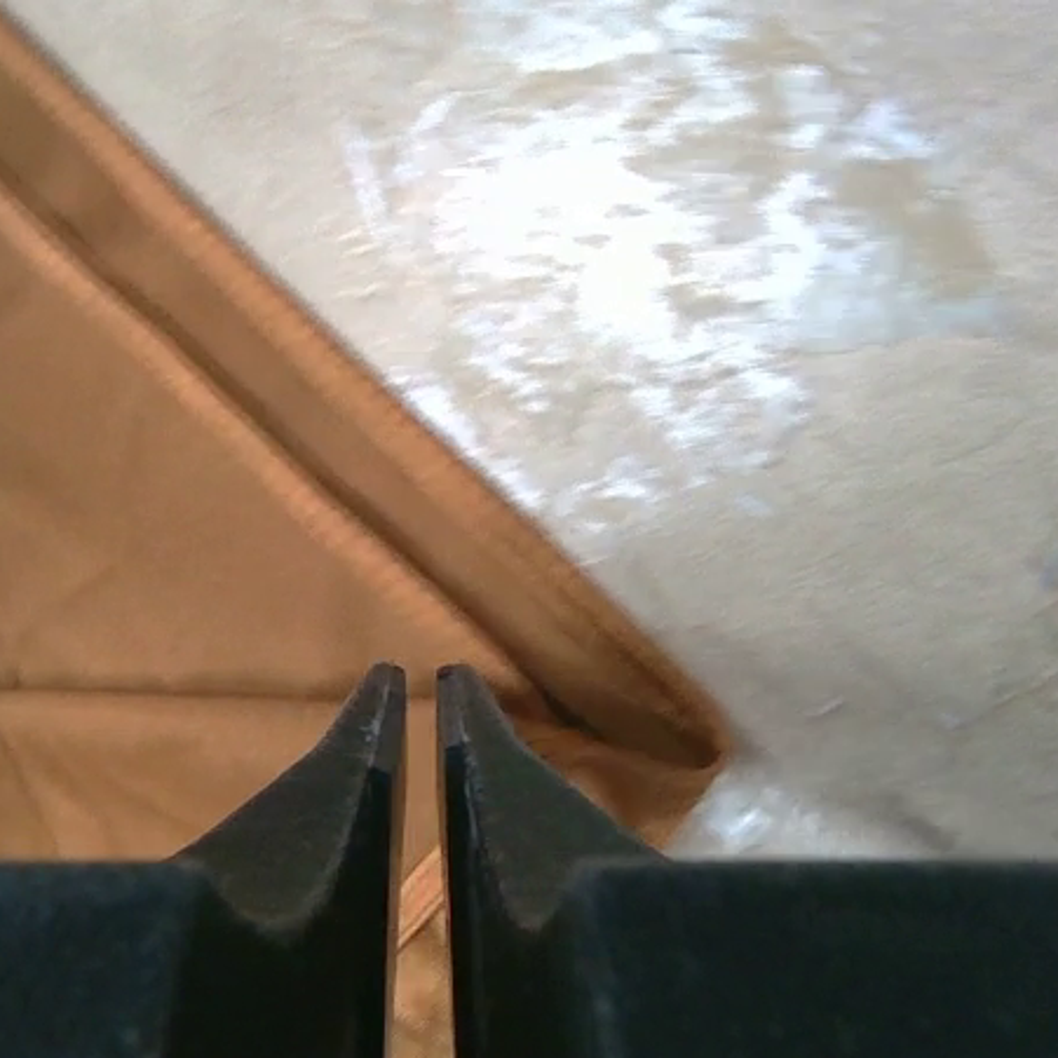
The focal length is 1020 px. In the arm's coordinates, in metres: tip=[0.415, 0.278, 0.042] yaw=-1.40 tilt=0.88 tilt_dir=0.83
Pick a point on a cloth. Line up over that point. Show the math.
Cloth: at (123, 517)
Going straight down, the gripper lands at: (505, 644)
Gap right in the image ≈ -0.094 m
Gap up in the image ≈ 0.012 m
Image right, in the arm's axes = (cos(yaw), sin(yaw)) = (cos(-1.40), sin(-1.40)) = (0.170, -0.985)
Image up, in the arm's axes = (-sin(yaw), cos(yaw)) = (0.985, 0.170)
Move = gap right × image right + gap up × image up = -0.094 × (0.170, -0.985) + 0.012 × (0.985, 0.170) = (-0.004, 0.095) m
New position = tip + move = (0.415, 0.278) + (-0.004, 0.095) = (0.411, 0.373) m
Length of the move = √((-0.004)² + 0.095²) = 0.095 m
Lined up to begin with (within 0.02 m)? 0.095 ≥ 0.02, so no
